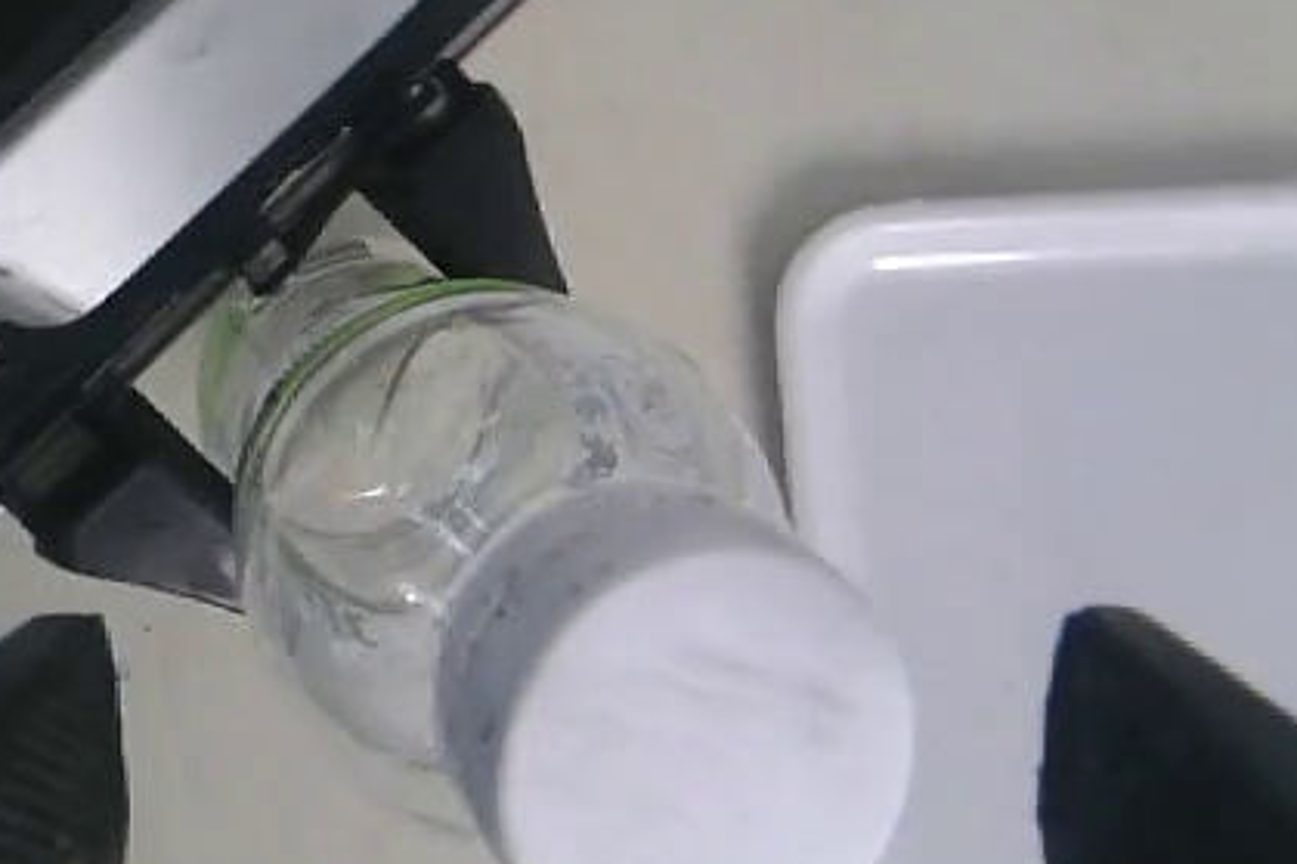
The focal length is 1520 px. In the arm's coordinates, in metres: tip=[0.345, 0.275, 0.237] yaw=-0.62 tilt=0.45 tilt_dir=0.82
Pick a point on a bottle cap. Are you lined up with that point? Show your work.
Bottle cap: at (670, 741)
Going straight down, the gripper lands at: (584, 715)
Offset right in the picture ≈ 0.008 m
Offset up in the picture ≈ -0.002 m
Picture right, in the arm's axes = (cos(yaw), sin(yaw)) = (cos(-0.62), sin(-0.62)) = (0.814, -0.581)
Picture up, in the arm's axes = (-sin(yaw), cos(yaw)) = (0.581, 0.814)
Move = offset right × picture right + offset up × picture up = 0.008 × (0.814, -0.581) + (-0.002) × (0.581, 0.814) = (0.005, -0.006) m
New position = tip + move = (0.345, 0.275) + (0.005, -0.006) = (0.350, 0.269) m
Length of the move = √(0.005² + (-0.006)²) = 0.008 m
Lined up (within 0.02 m)? 0.008 < 0.02, so yes
